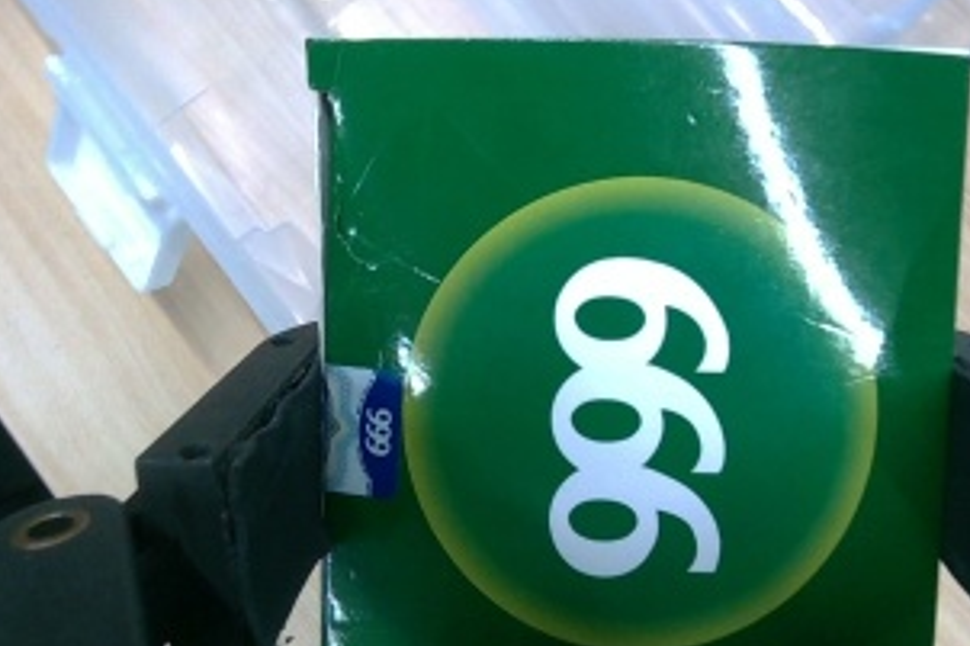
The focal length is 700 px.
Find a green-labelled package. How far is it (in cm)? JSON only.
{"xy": [643, 223], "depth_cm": 7.8}
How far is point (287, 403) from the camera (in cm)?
7.4
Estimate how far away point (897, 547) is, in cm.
8.2
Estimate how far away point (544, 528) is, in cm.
8.2
